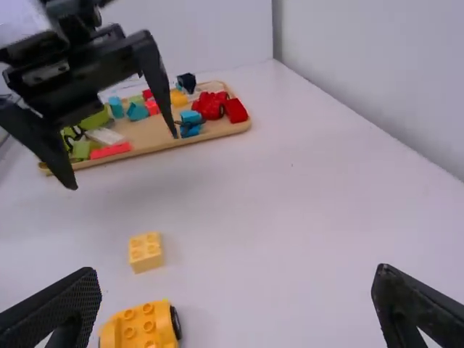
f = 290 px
**Question:** How far from the camera would you say the car @ x=141, y=328 is? (in centimetres) Answer in JSON.
**Answer:** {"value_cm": 23.1}

**Question:** i need the depth for the block @ x=146, y=251
(in centimetres) Answer in JSON.
**Answer:** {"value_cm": 29.6}

**Question:** Before the grasp: does the block @ x=146, y=251 fit within a 2.1 centimeters grip aperture? Answer in JSON.
**Answer:** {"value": false}

